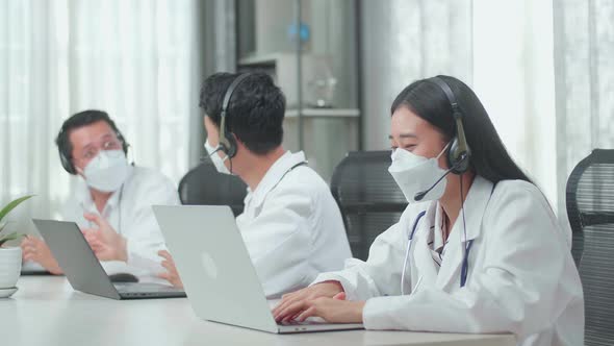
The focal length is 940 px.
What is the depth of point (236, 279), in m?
1.54
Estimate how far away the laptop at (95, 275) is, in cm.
215.8
